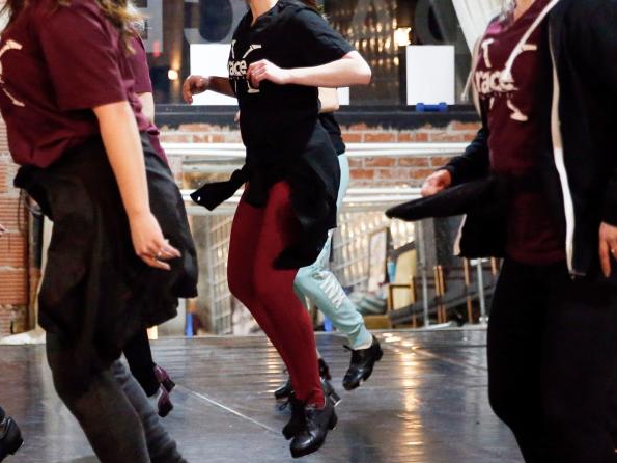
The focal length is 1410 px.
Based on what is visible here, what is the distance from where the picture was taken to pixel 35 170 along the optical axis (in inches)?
108

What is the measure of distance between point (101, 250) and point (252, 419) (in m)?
2.32

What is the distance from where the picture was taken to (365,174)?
8387 mm

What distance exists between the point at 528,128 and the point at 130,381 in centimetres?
97

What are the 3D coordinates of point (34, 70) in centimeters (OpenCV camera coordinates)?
(-53, -31, 270)

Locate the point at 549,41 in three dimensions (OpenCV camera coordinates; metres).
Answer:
(0.45, -0.36, 2.62)

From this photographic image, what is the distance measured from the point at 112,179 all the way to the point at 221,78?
195 cm

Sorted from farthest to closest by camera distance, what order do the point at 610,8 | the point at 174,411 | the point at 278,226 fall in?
the point at 174,411, the point at 278,226, the point at 610,8

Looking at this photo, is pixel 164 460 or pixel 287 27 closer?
pixel 164 460

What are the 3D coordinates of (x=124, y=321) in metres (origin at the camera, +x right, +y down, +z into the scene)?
(-0.36, 0.17, 2.75)

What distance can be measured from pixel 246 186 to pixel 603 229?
6.19ft

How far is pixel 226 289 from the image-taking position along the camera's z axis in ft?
26.4

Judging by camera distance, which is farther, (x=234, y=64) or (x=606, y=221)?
(x=234, y=64)

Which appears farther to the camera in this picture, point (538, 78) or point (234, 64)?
point (234, 64)

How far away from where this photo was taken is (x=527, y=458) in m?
2.80

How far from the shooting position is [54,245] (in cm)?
272

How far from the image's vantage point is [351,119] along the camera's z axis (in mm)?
8402

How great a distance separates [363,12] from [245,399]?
3.82 m

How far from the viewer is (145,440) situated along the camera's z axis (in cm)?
290

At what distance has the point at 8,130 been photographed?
2820 millimetres

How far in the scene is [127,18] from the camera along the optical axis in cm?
277

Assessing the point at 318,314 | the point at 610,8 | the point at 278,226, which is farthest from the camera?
the point at 318,314

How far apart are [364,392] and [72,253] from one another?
2.91 metres
